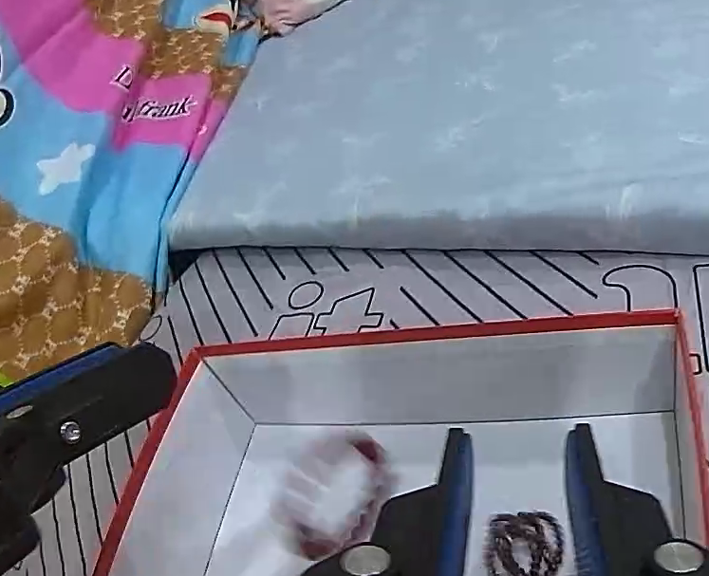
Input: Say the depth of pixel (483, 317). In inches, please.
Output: Roughly 12.6 in.
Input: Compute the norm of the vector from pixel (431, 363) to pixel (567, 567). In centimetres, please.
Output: ~10.2 cm
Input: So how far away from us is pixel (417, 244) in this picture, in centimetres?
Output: Depth: 37.4 cm.
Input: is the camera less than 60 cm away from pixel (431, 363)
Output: yep
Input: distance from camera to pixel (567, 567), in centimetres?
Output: Estimated at 19.7 cm.
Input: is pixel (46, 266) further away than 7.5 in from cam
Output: yep
